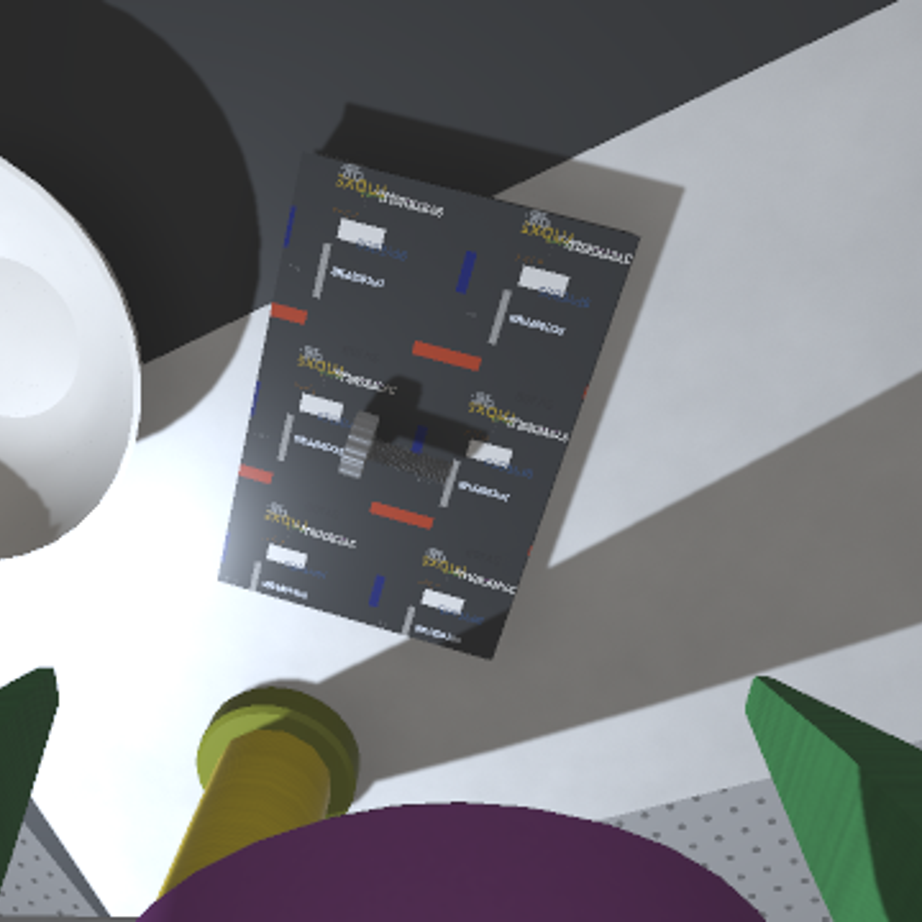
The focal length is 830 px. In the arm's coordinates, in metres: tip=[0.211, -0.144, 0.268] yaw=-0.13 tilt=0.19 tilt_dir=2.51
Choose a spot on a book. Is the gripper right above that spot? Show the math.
Book: at (441, 380)
Going straight down, the gripper lands at: (462, 346)
Error right in the picture ≈ -0.008 m
Error up in the picture ≈ -0.016 m
Picture right, in the arm's axes = (cos(yaw), sin(yaw)) = (cos(-0.13), sin(-0.13)) = (0.992, -0.130)
Picture up, in the arm's axes = (-sin(yaw), cos(yaw)) = (0.130, 0.992)
Move = error right × picture right + error up × picture up = -0.008 × (0.992, -0.130) + (-0.016) × (0.130, 0.992) = (-0.010, -0.015) m
Target = tip + move = (0.211, -0.144) + (-0.010, -0.015) = (0.201, -0.159) m
Length of the move = √((-0.010)² + (-0.015)²) = 0.018 m
Lined up (within 0.02 m)? 0.018 < 0.02, so yes
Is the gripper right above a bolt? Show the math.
Bolt: at (367, 446)
Going straight down, the gripper lands at: (462, 346)
Error right in the picture ≈ -0.036 m
Error up in the picture ≈ -0.040 m
Picture right, in the arm's axes = (cos(yaw), sin(yaw)) = (cos(-0.13), sin(-0.13)) = (0.992, -0.130)
Picture up, in the arm's axes = (-sin(yaw), cos(yaw)) = (0.130, 0.992)
Move = error right × picture right + error up × picture up = -0.036 × (0.992, -0.130) + (-0.040) × (0.130, 0.992) = (-0.041, -0.035) m
Target = tip + move = (0.211, -0.144) + (-0.041, -0.035) = (0.170, -0.179) m
Length of the move = √((-0.041)² + (-0.035)²) = 0.054 m
Lined up (within 0.02 m)? 0.054 ≥ 0.02, so no
